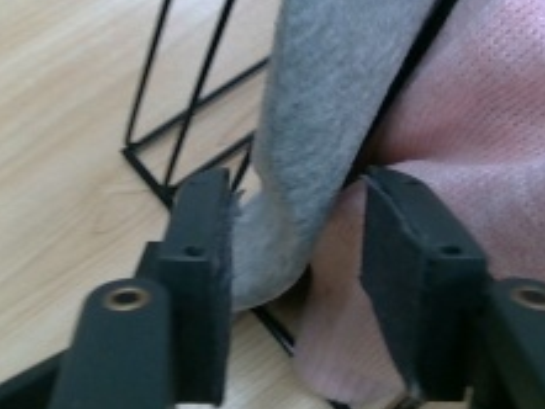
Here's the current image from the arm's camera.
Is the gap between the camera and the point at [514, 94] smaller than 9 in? Yes
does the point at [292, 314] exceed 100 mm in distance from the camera Yes
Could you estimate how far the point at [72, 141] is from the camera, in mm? 247
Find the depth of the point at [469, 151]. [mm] 102
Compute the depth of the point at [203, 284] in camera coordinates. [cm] 7.4
